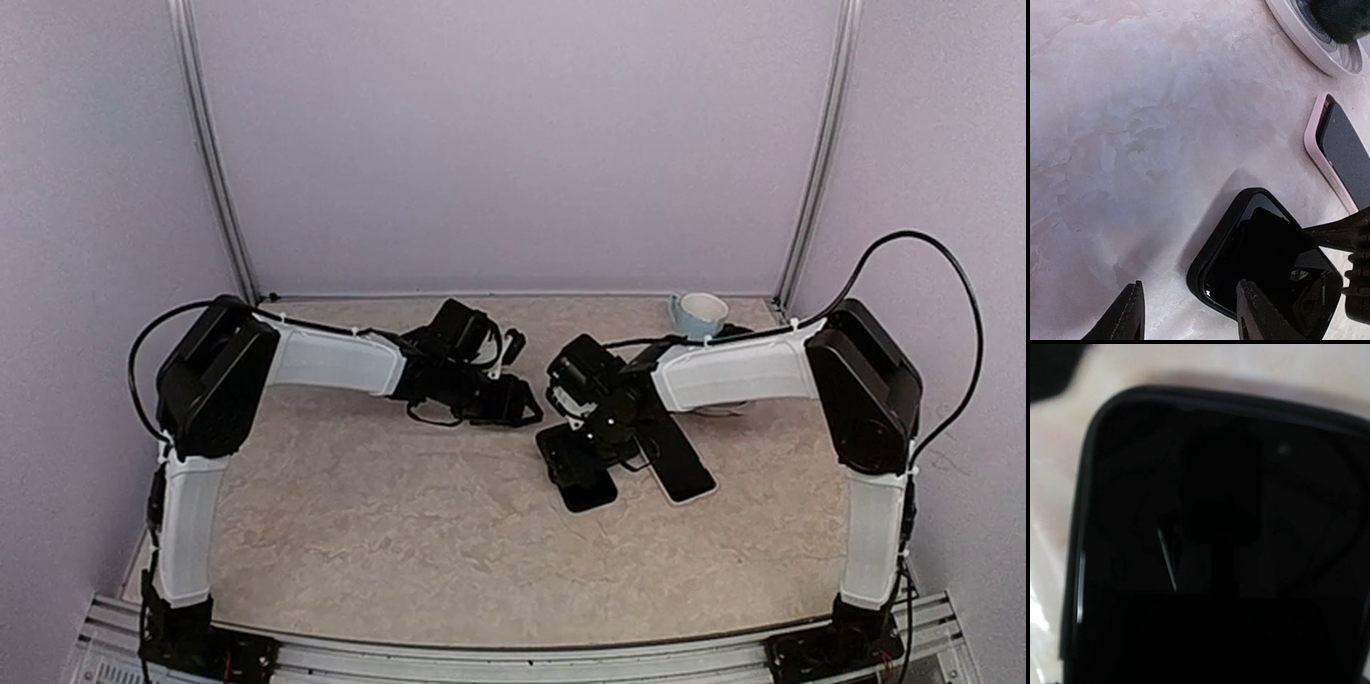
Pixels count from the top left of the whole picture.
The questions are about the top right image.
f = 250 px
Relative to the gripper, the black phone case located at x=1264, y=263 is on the right.
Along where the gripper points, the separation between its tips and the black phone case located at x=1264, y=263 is 1.5 inches.
